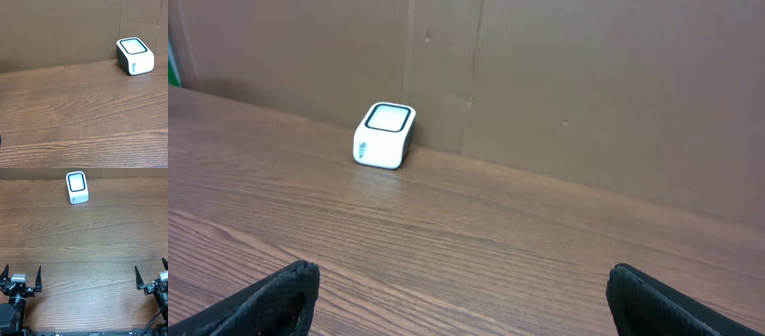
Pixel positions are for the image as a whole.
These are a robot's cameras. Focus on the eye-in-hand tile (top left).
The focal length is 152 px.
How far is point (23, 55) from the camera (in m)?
0.620
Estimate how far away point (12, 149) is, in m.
0.298
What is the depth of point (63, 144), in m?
0.297
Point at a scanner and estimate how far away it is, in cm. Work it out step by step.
Position in the image: (134, 55)
Endpoints: (117, 59), (152, 52)
Span in pixels = sqrt((152 - 117)^2 + (59 - 52)^2) = 36 px
True span: about 11.5 cm
Depth = focal length * true span / span in pixels = 152 * 11.5 / 36 = 48.6 cm
